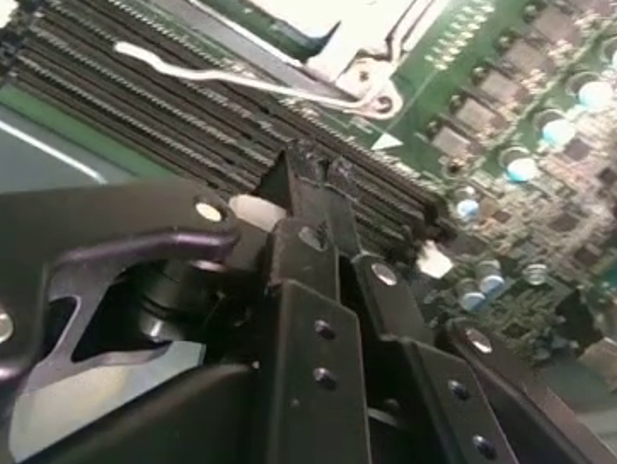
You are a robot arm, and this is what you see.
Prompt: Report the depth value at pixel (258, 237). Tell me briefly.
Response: It's roughly 12.1 centimetres from the lens.

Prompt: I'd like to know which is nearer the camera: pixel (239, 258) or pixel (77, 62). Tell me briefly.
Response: pixel (239, 258)

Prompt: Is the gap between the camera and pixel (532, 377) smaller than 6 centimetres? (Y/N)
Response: N

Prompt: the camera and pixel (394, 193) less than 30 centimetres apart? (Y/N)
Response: Y

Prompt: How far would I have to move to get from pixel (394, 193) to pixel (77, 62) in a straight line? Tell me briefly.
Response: ~10.3 centimetres

